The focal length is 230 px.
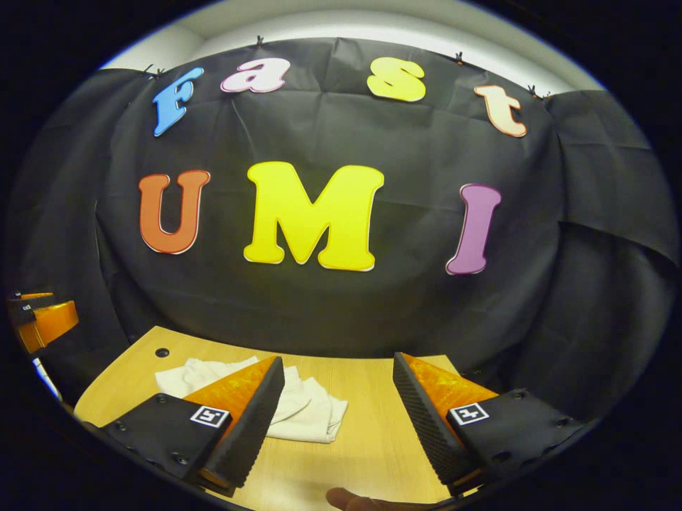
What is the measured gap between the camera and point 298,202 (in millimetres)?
614

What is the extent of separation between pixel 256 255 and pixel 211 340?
0.427 metres

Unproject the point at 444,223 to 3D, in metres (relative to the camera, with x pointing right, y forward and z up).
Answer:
(0.309, 0.628, 0.111)

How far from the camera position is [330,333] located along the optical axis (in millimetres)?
703

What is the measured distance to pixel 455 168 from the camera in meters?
0.603

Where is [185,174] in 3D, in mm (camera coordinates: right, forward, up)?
(-501, 564, 303)

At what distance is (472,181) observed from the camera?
60.3 cm

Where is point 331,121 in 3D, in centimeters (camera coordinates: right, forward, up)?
(-2.9, 59.1, 46.9)

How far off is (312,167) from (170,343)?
0.847 metres

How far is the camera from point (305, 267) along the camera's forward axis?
0.651m

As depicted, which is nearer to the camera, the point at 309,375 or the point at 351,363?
the point at 309,375

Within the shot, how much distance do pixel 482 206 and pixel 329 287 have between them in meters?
0.566

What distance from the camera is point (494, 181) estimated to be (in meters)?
0.595

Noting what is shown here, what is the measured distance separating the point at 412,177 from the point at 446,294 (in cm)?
43.3

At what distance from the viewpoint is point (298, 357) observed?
2.307 ft

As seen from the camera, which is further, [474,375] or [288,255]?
[474,375]

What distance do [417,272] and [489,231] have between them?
0.968 ft

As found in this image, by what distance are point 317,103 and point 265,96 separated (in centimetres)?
18.1

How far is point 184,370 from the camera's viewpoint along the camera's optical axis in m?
0.484

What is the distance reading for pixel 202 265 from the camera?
0.629 m

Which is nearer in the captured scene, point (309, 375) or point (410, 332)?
point (309, 375)
